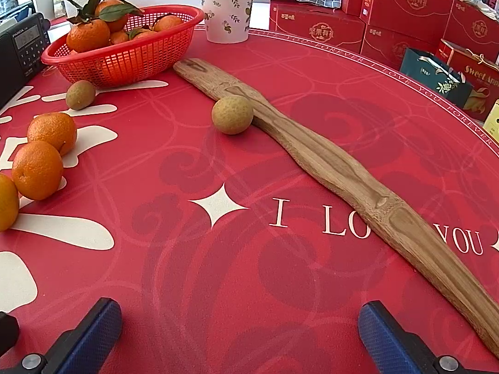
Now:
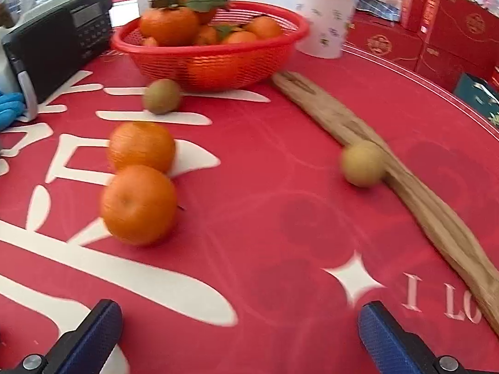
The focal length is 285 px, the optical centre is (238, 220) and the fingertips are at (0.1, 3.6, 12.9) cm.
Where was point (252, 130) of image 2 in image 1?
[150, 109]
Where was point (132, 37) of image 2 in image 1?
[61, 51]
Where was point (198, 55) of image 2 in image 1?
[104, 56]
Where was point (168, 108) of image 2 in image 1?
[86, 104]
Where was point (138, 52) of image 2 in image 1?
[60, 62]
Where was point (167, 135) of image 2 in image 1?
[71, 119]
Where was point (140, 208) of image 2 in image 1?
[32, 171]
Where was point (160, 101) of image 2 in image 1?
[77, 98]
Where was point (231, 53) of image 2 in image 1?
[130, 48]
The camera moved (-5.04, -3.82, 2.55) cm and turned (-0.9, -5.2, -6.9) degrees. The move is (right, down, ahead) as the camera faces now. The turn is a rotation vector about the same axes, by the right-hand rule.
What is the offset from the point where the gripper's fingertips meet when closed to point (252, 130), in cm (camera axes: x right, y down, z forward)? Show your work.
In image 1: (150, 109)
Lens distortion: too large to triangulate
Depth by eye ≈ 18.5 cm
Right of the camera ≈ 1.0 cm
Down from the camera ≈ -6.1 cm
From the fingertips = (right, down, depth) − fingertips = (1.0, -6.1, 18.5) − (0.1, 3.6, 12.9) = (0.9, -9.7, 5.6) cm
Between the fingers? no
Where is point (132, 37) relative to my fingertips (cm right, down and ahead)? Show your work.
In image 1: (61, 51)
Lens distortion: too large to triangulate
Depth by eye ≈ 21.7 cm
Right of the camera ≈ -10.0 cm
Down from the camera ≈ -17.5 cm
From the fingertips = (right, down, depth) − fingertips = (-10.0, -17.5, 21.7) − (0.1, 3.6, 12.9) = (-10.1, -21.1, 8.8) cm
Between the fingers? no
